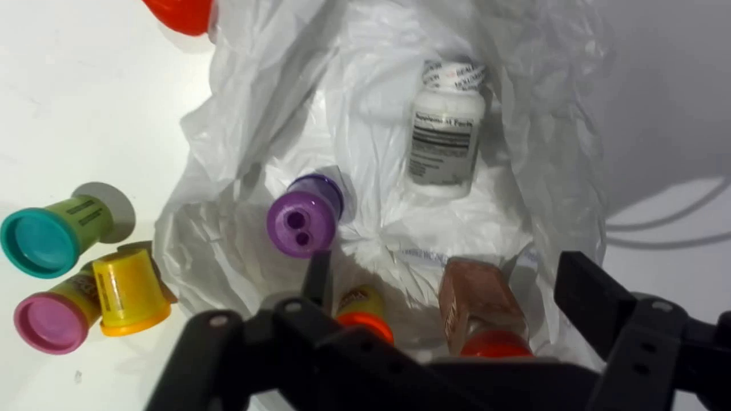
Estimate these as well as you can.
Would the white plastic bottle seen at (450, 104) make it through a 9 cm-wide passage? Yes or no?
yes
